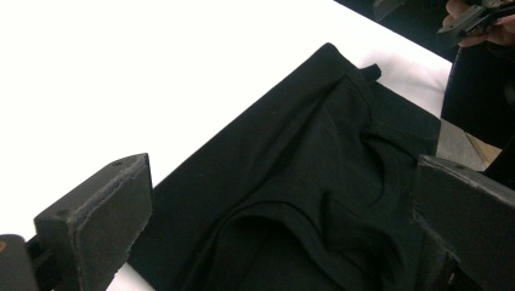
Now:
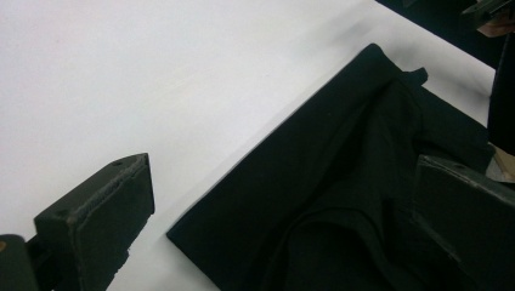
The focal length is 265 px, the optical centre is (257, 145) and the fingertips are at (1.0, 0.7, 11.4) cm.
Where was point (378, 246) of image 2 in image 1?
[312, 236]
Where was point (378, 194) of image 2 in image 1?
[315, 187]
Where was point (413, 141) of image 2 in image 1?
[361, 134]
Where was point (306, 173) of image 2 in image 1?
[247, 171]
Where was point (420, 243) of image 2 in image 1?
[354, 230]
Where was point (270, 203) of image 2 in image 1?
[208, 200]
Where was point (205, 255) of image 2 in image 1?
[140, 254]
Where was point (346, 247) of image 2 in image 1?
[281, 239]
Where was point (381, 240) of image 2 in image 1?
[317, 230]
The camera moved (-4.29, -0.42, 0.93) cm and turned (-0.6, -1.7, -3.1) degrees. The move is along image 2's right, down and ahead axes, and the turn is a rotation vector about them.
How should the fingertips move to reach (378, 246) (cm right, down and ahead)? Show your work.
In image 1: (312, 236)
Lens distortion: small
Without the rotation = (312, 236) rotated by (0.6, 1.7, 3.1) degrees = (315, 237)
Disparity in x = 315 − 378 = -63 px
Pixels from centre = 315 − 257 = 58 px
Depth = (focal length × move right − pixels from centre × move ahead) / disparity = (265 × (-4.29) − 58 × 0.93) / (-63) = (-1136.85 − 53.94) / (-63) = -1190.79 / (-63) = 18.9 cm
Right of the camera = (x − centre x) × depth / focal length = (378 − 257) × 18.9 / 265 = 8.6 cm
Down from the camera = (y − centre y) × depth / focal length = (246 − 145) × 18.9 / 265 = 7.2 cm
Offset = (right, down, depth) − fingertips = (8.6, 7.2, 18.9) − (1.0, 0.7, 11.4) = (7.6, 6.5, 7.5) cm
Is that point where the fingertips would close? no
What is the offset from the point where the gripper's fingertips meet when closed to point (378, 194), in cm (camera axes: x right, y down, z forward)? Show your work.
In image 1: (315, 187)
Lens distortion: small
Without the rotation = (315, 187) rotated by (0.6, 1.7, 3.1) degrees = (321, 188)
Disparity in x = 321 − 378 = -57 px
Pixels from centre = 321 − 257 = 64 px
Depth = (focal length × move right − pixels from centre × move ahead) / disparity = (265 × (-4.29) − 64 × 0.93) / (-57) = (-1136.85 − 59.52) / (-57) = -1196.37 / (-57) = 21.0 cm
Right of the camera = (x − centre x) × depth / focal length = (378 − 257) × 21.0 / 265 = 9.6 cm
Down from the camera = (y − centre y) × depth / focal length = (194 − 145) × 21.0 / 265 = 3.9 cm
Offset = (right, down, depth) − fingertips = (9.6, 3.9, 21.0) − (1.0, 0.7, 11.4) = (8.6, 3.2, 9.6) cm
Is that point where the fingertips would close? no
